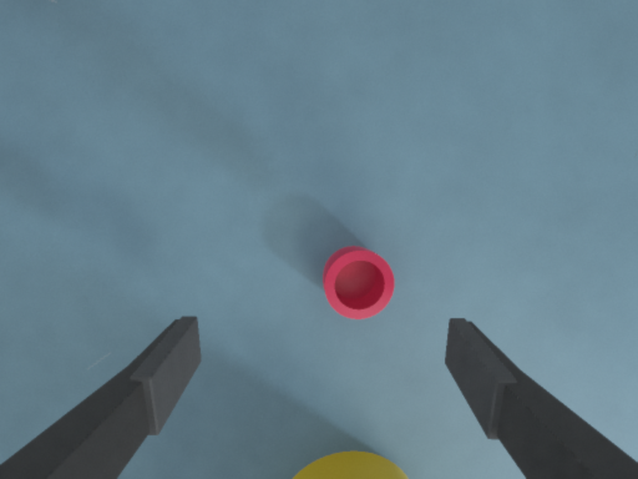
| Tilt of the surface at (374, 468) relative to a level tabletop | 88° |
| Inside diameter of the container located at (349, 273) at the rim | 2.3 cm |
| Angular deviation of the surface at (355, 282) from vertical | 90° |
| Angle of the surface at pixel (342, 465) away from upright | 2° |
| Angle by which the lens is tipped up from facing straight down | 10° |
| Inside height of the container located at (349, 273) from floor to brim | 1.4 cm |
